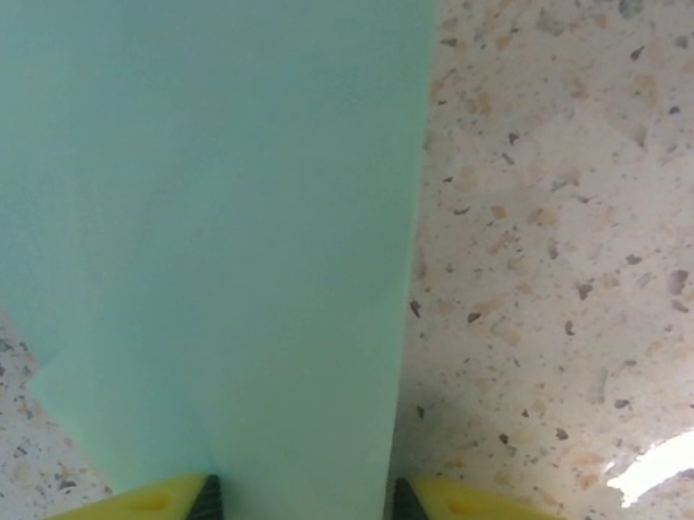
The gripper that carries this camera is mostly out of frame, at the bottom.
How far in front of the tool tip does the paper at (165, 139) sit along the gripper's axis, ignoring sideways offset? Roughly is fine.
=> 32 mm
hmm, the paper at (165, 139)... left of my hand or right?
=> left
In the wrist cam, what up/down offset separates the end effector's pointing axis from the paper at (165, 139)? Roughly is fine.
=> 52 mm up
